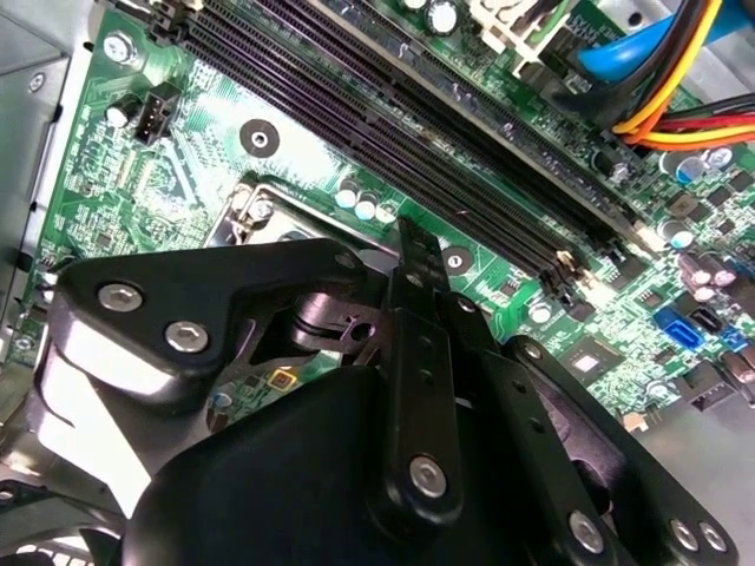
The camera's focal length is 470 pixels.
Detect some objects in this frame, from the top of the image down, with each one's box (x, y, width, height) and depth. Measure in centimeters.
1. yellow wire: [613, 0, 110, 134], 8.9 cm
2. green motherboard: [25, 0, 730, 417], 15.3 cm
3. blue cable: [578, 0, 172, 83], 9.6 cm
4. red wire: [657, 114, 98, 17], 9.5 cm
5. yellow wire: [643, 126, 112, 18], 9.8 cm
6. white plastic connector: [622, 412, 27, 21], 19.8 cm

